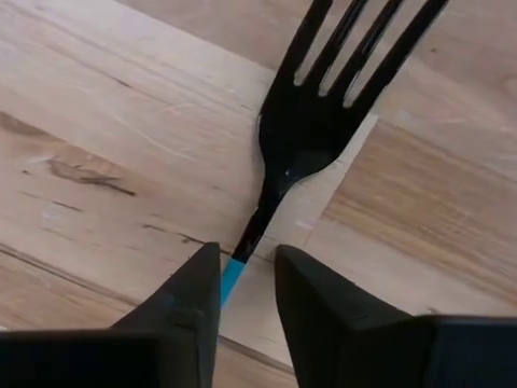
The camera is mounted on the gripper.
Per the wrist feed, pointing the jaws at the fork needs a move up.
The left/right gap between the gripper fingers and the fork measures 0.8 centimetres right.
